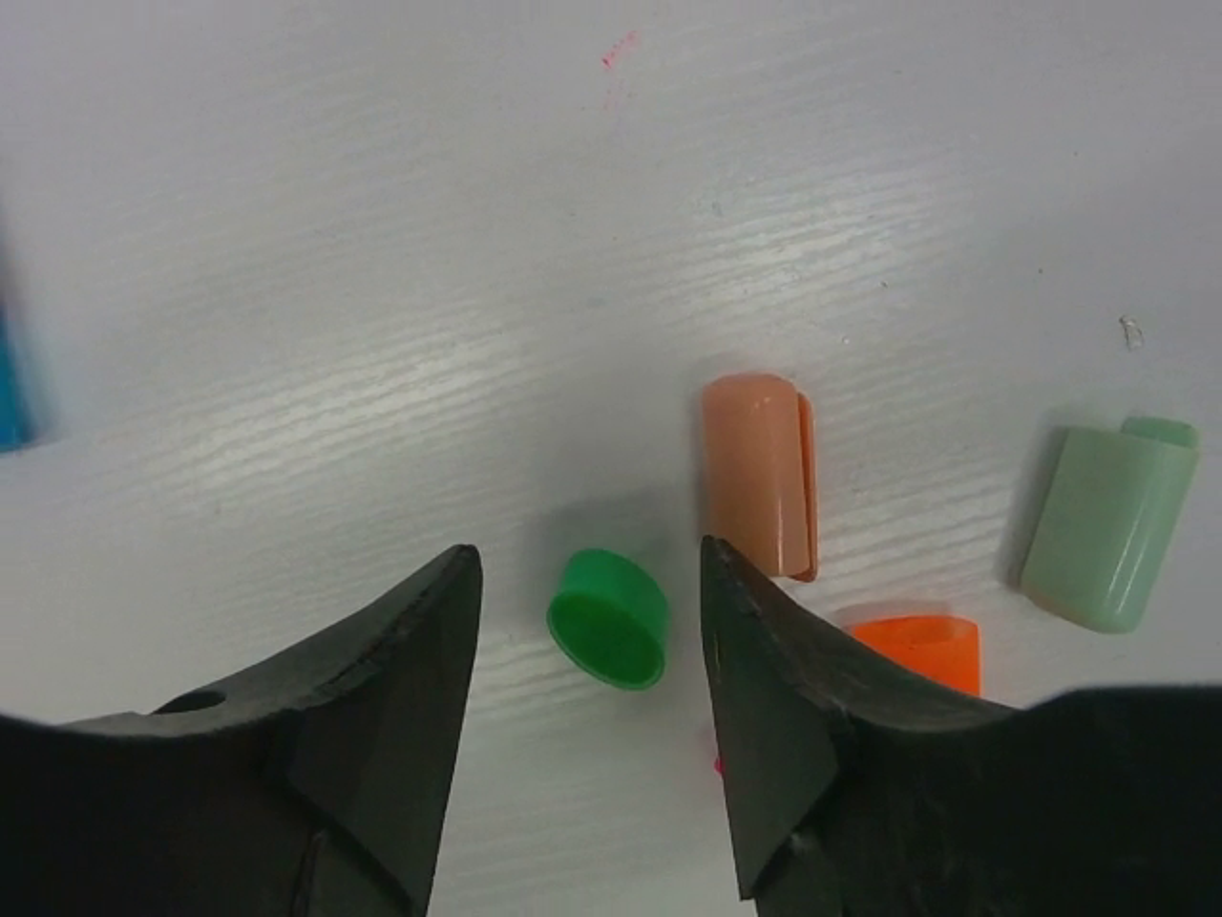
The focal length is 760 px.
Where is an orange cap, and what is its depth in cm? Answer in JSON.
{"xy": [757, 419], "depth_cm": 14.8}
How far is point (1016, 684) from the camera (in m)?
0.17
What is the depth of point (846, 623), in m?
0.17
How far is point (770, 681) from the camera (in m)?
0.08
